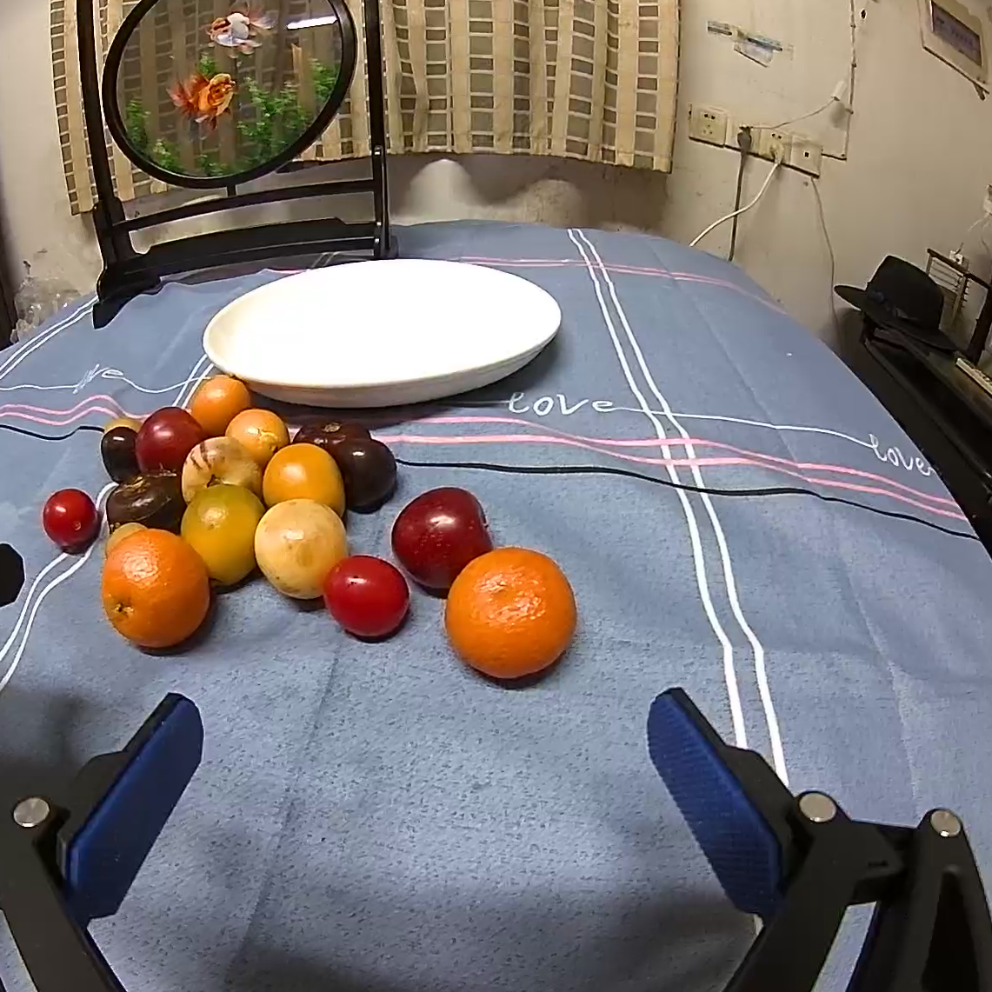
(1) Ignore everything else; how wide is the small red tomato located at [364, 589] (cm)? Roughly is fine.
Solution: Best guess: 3 centimetres.
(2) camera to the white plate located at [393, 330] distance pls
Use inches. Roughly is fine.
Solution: About 15 inches from the camera.
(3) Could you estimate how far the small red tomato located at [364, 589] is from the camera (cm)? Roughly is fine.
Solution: The camera is 18 centimetres from the small red tomato located at [364, 589].
